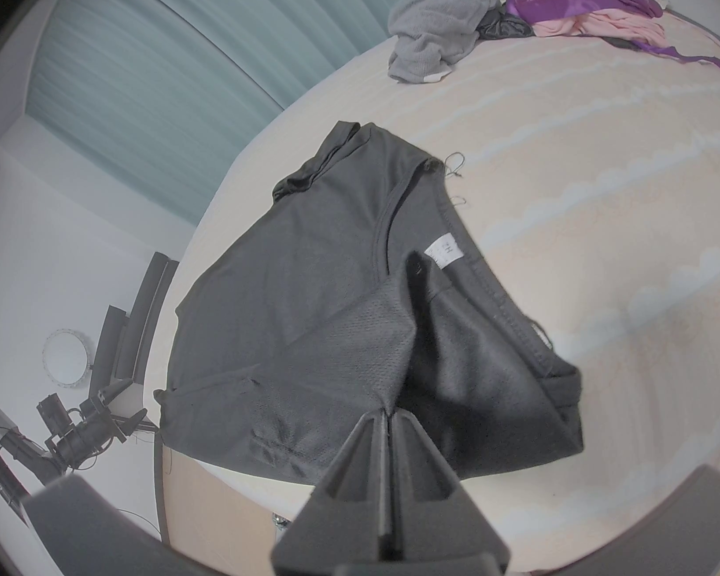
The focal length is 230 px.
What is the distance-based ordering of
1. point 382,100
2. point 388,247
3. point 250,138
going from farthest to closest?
1. point 250,138
2. point 382,100
3. point 388,247

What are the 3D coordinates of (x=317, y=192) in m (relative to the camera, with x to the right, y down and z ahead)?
(-0.053, -0.118, 0.270)

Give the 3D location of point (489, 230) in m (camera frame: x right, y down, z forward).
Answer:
(0.080, -0.037, 0.127)

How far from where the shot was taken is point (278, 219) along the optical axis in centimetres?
30.8

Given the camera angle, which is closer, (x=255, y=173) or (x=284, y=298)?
(x=284, y=298)

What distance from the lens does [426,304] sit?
0.114 meters

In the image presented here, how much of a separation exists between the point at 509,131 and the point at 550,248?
0.120 metres

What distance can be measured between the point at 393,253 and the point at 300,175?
0.217 metres

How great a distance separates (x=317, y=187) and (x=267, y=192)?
0.633 feet

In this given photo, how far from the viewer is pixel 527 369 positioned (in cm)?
8.0

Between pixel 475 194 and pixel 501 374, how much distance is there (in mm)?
122

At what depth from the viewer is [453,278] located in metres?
0.126

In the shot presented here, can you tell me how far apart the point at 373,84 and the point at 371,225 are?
1.354ft

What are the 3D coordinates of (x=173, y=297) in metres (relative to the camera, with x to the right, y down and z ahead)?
(-0.641, 0.027, 0.666)

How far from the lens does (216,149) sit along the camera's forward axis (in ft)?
4.776

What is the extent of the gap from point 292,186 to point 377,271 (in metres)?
0.216

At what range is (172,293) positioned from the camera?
2.334 feet

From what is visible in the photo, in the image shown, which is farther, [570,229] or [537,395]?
[570,229]

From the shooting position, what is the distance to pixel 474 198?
142 mm

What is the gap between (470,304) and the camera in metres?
0.104

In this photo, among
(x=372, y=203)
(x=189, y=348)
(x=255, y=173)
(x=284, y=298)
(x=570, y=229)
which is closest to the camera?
(x=570, y=229)

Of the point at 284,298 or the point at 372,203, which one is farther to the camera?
the point at 284,298

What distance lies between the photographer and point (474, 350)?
9.3 centimetres
